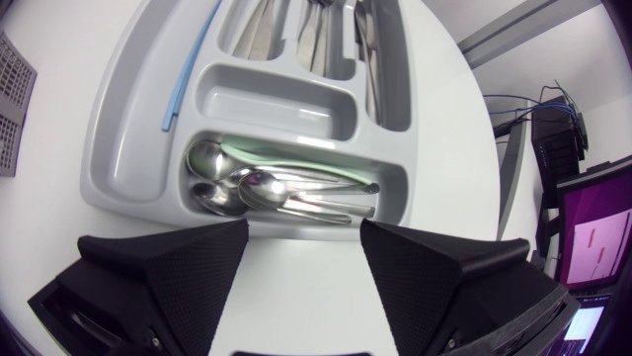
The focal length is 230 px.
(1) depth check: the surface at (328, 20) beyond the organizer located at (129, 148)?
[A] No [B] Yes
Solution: [B]
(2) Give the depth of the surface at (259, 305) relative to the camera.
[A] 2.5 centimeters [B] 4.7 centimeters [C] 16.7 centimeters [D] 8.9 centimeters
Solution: [C]
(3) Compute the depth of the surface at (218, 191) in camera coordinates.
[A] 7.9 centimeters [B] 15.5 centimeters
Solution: [B]
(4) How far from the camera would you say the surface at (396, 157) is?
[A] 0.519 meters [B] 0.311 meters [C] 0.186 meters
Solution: [C]
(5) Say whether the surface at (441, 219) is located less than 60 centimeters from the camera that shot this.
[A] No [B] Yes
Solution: [B]
